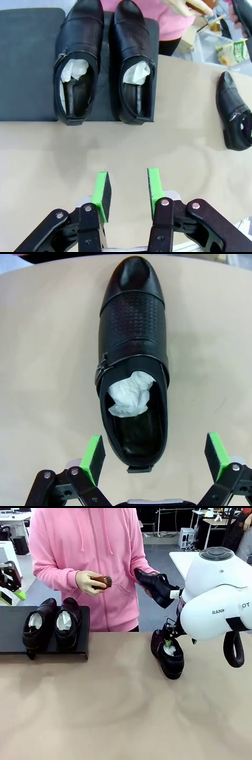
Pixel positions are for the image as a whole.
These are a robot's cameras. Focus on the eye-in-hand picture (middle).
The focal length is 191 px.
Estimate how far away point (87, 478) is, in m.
0.09
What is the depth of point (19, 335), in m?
0.26
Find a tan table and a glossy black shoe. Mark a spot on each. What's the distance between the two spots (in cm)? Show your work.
Tan table: pixel (247, 359), depth ≈ 27.1 cm
Glossy black shoe: pixel (133, 359), depth ≈ 17.7 cm
Offset in the image plane ≈ 16.5 cm
Depth offset = 27.1 - 17.7 = 9.4 cm
Total distance = sqrt(offset in the image plane^2 + depth offset^2) = sqrt(16.5^2 + 9.4^2) = 19.0 cm
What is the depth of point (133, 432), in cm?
20.4
